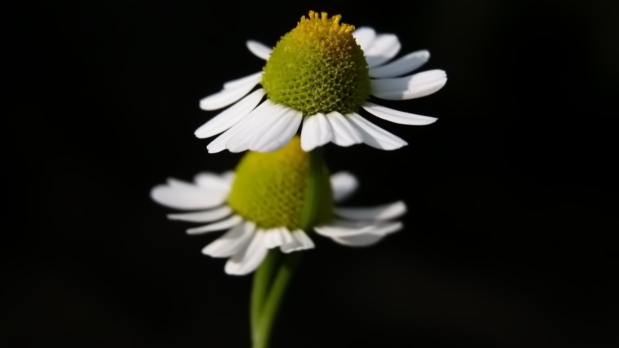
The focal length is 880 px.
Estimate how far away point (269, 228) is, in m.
0.07
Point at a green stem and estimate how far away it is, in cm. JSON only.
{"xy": [262, 286], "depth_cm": 7.1}
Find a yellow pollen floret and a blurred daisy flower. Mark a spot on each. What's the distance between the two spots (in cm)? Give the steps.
Yellow pollen floret: at (317, 68), depth ≈ 6.7 cm
Blurred daisy flower: at (275, 207), depth ≈ 7.3 cm
Offset in the image plane ≈ 1.1 cm
Depth offset = 7.3 − 6.7 = 0.6 cm
Straight-line distance = √(offset in the image plane² + depth offset²) = √(1.1² + 0.6²) = 1.3 cm
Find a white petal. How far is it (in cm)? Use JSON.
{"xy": [358, 228], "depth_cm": 7.3}
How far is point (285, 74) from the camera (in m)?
0.07
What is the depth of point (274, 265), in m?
0.07
